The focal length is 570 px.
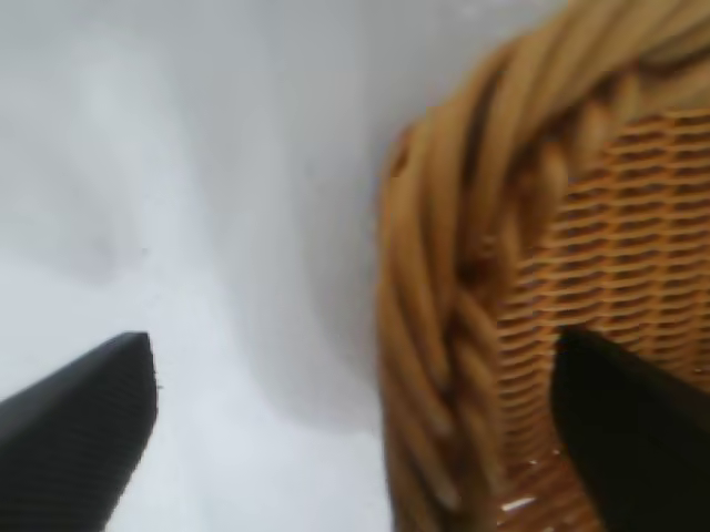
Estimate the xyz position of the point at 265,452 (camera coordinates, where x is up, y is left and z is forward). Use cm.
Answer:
(-6.2, 3.0, 17.8)

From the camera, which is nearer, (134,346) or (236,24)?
(134,346)

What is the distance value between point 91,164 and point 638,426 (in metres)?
0.12

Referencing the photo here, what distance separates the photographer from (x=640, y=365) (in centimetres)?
10.2

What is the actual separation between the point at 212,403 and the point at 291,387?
0.02m

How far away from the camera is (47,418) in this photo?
0.275 feet

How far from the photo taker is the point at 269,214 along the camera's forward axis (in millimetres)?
152

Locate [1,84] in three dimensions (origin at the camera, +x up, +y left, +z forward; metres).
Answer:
(0.035, 0.076, 0.121)

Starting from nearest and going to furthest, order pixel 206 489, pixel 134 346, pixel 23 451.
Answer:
pixel 23 451, pixel 134 346, pixel 206 489

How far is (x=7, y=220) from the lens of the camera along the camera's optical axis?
0.425 feet

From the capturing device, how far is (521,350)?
0.20 m

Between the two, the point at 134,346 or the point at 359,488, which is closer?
the point at 134,346

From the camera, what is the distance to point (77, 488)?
9.3 cm

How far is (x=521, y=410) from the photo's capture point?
21.0 centimetres

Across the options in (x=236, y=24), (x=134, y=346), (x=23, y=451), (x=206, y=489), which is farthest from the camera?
(x=206, y=489)

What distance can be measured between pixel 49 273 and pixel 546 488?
0.603 ft

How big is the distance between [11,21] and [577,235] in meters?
0.16

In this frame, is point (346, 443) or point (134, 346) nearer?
point (134, 346)

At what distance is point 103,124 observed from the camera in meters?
0.13

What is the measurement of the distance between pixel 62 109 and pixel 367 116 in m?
0.07

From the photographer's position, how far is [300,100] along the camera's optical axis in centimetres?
14.5

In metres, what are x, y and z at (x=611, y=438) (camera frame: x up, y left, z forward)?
(-0.033, -0.044, 0.101)
